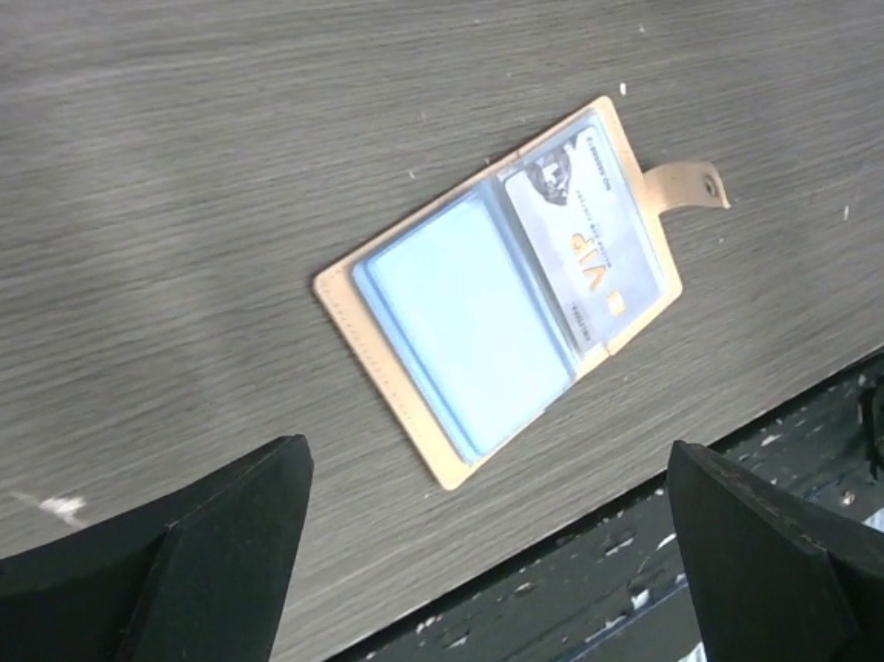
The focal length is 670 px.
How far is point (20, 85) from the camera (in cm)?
19.2
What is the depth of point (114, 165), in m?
0.207
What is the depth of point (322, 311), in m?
0.247
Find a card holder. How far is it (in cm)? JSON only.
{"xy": [482, 304], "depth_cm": 27.3}
